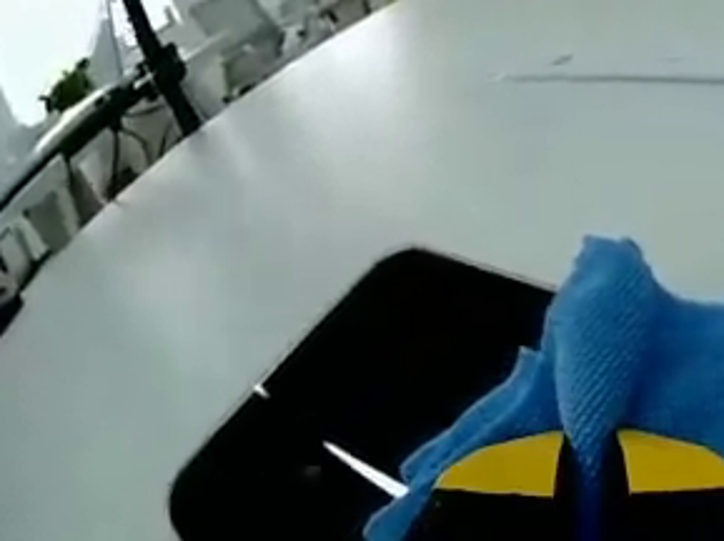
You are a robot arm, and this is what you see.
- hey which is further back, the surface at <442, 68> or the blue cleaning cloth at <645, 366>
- Of the surface at <442, 68> and the blue cleaning cloth at <645, 366>, the one with the larger depth is the surface at <442, 68>.
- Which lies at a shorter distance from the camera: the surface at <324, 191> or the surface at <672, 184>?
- Checking the surface at <324, 191> against the surface at <672, 184>, the one with less depth is the surface at <672, 184>.
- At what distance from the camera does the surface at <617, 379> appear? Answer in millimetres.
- The distance from the camera to the surface at <617, 379> comes out to 108 mm.
